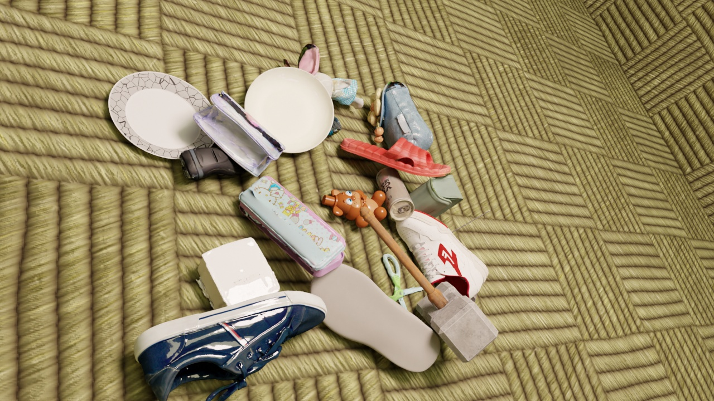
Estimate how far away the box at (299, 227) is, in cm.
87.9
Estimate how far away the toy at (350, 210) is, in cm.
104.0
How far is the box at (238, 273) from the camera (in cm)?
82.1
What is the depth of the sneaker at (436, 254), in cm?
108.4
